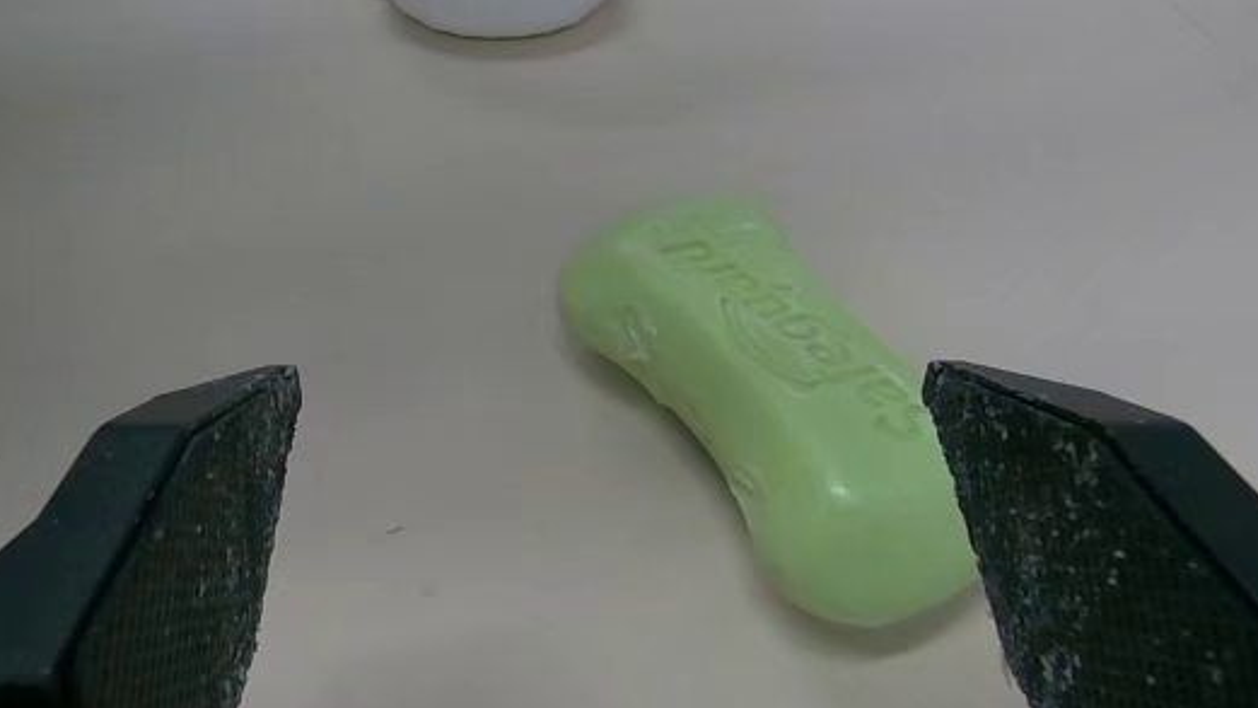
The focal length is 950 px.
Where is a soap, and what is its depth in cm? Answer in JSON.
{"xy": [778, 399], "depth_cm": 15.4}
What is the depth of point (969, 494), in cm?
9.4
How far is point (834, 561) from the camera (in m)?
0.140
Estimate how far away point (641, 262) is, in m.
0.173
